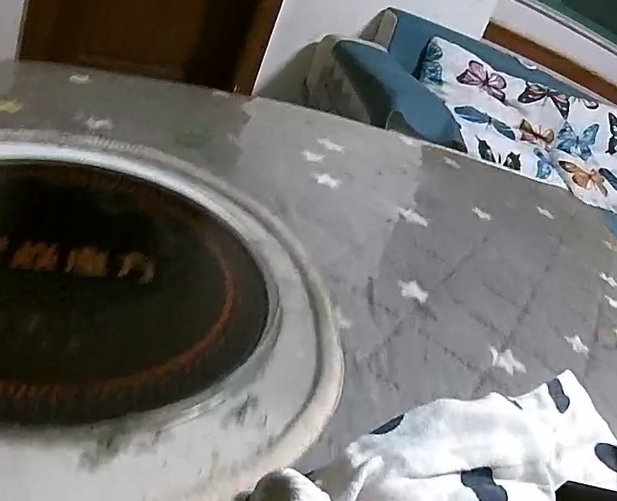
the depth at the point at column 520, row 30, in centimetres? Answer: 264.2
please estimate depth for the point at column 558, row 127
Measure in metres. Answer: 2.242
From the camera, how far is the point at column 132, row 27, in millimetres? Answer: 2222
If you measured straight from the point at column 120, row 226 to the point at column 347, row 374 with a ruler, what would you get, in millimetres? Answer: 152
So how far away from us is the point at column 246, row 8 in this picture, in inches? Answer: 89.6
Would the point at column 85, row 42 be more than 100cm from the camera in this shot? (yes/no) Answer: yes
